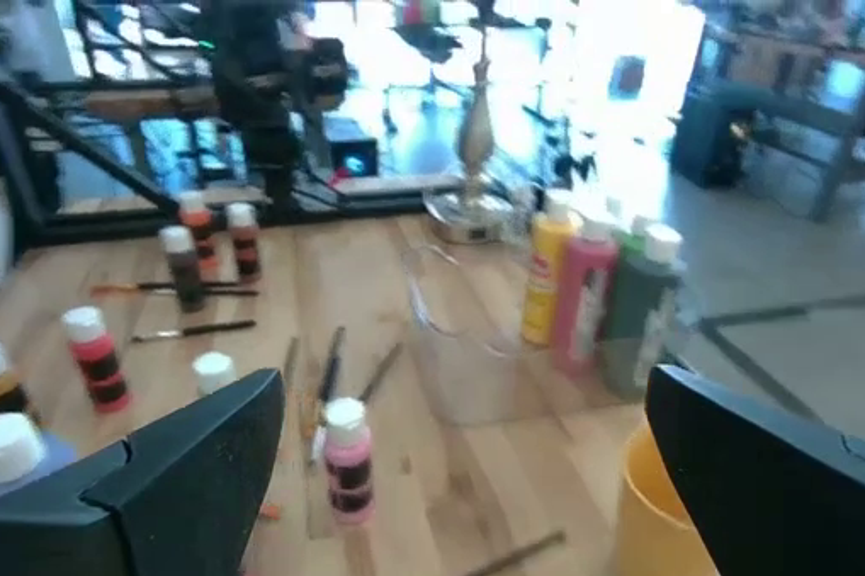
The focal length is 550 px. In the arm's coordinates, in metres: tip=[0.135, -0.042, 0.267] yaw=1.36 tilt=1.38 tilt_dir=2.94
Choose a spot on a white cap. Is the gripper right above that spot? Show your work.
White cap: pixel (0, 444)
Going straight down, the gripper lands: below the picture
Error right in the picture: about -0.213 m
Error up in the picture: about 0.100 m
Picture right, in the arm's axes = (cos(yaw), sin(yaw)) = (cos(1.36), sin(1.36)) = (0.209, 0.978)
Picture up, in the arm's axes = (-sin(yaw), cos(yaw)) = (-0.978, 0.209)
Move = error right * picture right + error up * picture up = -0.213 * (0.209, 0.978) + 0.100 * (-0.978, 0.209) = (-0.142, -0.187) m
Goal = tip + move = (0.135, -0.042) + (-0.142, -0.187) = (-0.007, -0.229) m
Distance to move = sqrt((-0.142)^2 + (-0.187)^2) = 0.235 m
Lined up (within 0.02 m)? 0.235 >= 0.02, so no
